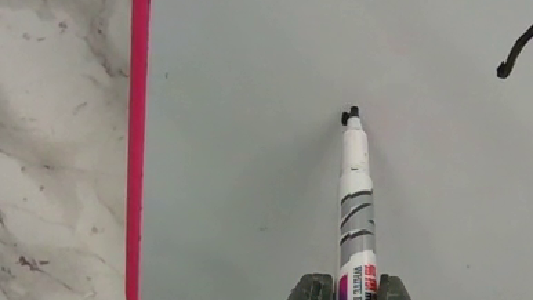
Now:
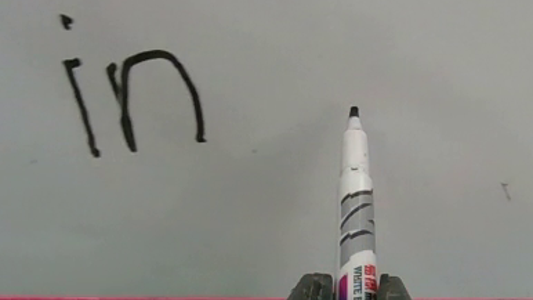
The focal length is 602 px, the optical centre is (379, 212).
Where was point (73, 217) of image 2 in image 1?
[278, 284]
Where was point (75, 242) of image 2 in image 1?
out of view
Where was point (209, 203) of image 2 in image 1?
out of view
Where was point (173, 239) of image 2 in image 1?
out of view
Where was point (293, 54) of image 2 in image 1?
out of view
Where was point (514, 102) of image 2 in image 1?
out of view
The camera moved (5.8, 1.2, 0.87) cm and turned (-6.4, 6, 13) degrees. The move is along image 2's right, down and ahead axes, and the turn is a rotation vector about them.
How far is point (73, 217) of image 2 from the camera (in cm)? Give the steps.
Match in image 1: (278, 284)
Lens distortion: small
With the camera's turn undone = (278, 284) rotated by (6.4, -6, -13) degrees = (225, 246)
Shift in x = 225 - 73 = 152 px
Pixels from centre = 225 - 379 = -154 px
Depth = (focal length · move right - pixels from centre · move ahead) / shift = (602 · 5.8 - (-154) · 0.87) / 152 = (3491.6 - (-133.98)) / 152 = 3625.58 / 152 = 23.9 cm
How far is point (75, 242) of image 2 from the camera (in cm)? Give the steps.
Match in image 1: out of view, so can't triangulate
Depth ≈ 24.2 cm
